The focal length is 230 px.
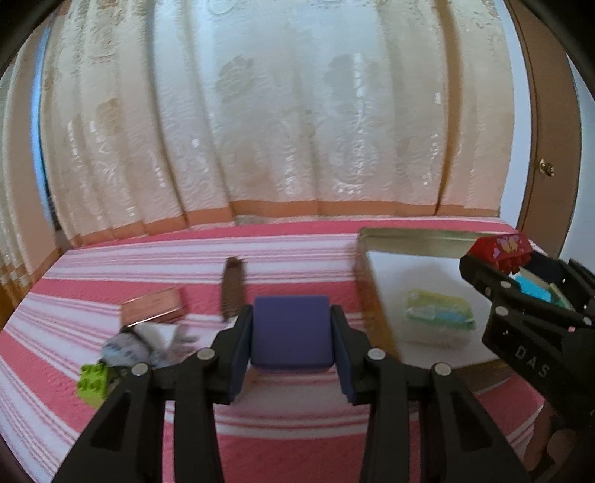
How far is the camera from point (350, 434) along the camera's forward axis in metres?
0.12

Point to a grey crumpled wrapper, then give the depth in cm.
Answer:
(142, 347), 13.4 cm

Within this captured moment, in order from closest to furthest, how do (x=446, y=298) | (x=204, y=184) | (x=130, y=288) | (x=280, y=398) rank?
(x=280, y=398)
(x=446, y=298)
(x=130, y=288)
(x=204, y=184)

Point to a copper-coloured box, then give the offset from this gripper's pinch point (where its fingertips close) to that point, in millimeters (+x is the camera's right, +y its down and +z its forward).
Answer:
(153, 308), offset (-144, 23, 72)

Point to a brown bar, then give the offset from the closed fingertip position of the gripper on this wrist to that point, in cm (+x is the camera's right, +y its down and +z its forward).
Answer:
(232,288), offset (-6.2, 0.3, 10.7)

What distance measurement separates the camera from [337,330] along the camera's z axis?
3.70 inches

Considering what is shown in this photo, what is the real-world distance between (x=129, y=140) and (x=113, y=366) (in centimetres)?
35.4

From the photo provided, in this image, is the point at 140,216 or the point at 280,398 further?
the point at 140,216

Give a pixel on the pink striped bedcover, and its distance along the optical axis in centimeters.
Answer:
(112, 260), 32.3 centimeters

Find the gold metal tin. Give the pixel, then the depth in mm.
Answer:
[376,316], 160 mm

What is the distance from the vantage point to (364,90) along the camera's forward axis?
28.4cm

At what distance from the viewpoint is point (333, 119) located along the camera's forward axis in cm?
32.2

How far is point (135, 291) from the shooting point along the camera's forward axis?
253 millimetres

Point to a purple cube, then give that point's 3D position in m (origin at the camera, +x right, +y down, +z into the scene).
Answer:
(291, 336), at (0.000, 0.038, 0.100)

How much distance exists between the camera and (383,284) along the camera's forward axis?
0.788 ft

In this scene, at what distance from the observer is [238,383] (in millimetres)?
73

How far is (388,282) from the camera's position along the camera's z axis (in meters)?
0.24

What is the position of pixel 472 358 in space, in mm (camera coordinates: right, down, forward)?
(165, 95, 141)

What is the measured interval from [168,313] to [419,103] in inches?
19.67

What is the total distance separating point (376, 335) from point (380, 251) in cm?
14.9

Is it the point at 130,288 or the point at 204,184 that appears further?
the point at 204,184

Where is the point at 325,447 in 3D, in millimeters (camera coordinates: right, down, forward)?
(23, 129, 110)

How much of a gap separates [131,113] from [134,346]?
35.9 centimetres
